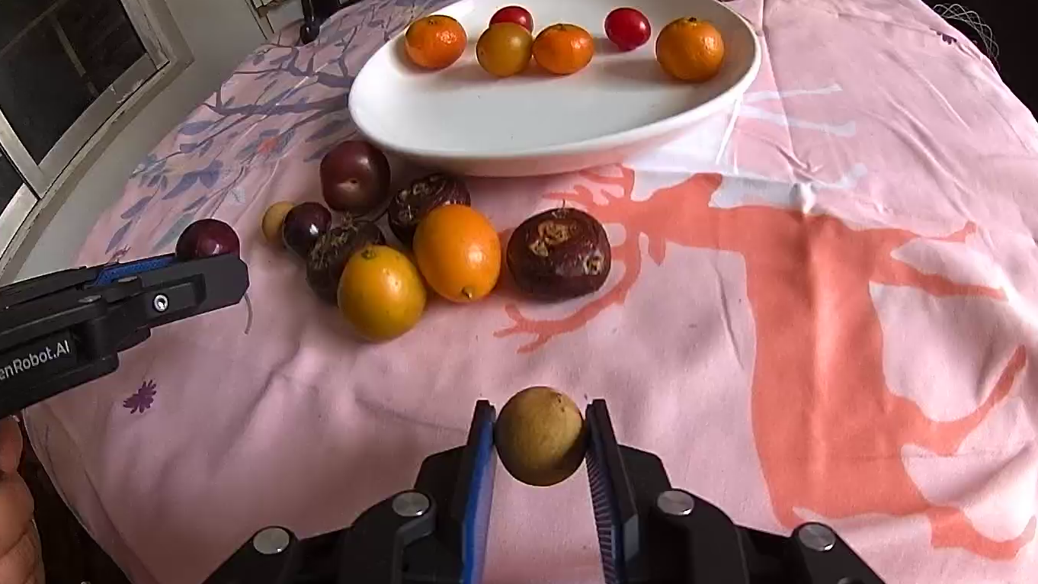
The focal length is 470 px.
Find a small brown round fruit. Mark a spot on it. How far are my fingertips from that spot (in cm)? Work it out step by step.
Where the fingertips would meet: pixel (547, 426), depth ≈ 12.9 cm
Small brown round fruit: pixel (539, 430), depth ≈ 10.4 cm
Forward = object depth − fingertip depth = 10.4 − 12.9 = -2.5 cm
Right of the fingertips ≈ -0.2 cm
Down from the fingertips ≈ -0.6 cm
Straight-line distance = √(forward² + right² + down²) = √((-2.5)² + (-0.2)² + (-0.6)²) = 2.6 cm
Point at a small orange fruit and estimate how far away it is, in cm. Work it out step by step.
Position in the image: (459, 255)
Edges: (457, 205), (457, 301)
Span in pixels = 301 − 205 = 96 px
Actual span ≈ 3.7 cm
Depth = focal length × actual span / span in pixels = 470 × 3.7 / 96 = 18.1 cm
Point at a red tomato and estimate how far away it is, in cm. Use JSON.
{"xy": [628, 27], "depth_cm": 26.8}
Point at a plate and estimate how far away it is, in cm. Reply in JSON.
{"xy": [463, 120], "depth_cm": 26.1}
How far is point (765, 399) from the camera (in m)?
0.144
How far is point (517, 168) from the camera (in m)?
0.199
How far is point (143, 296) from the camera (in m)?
0.104
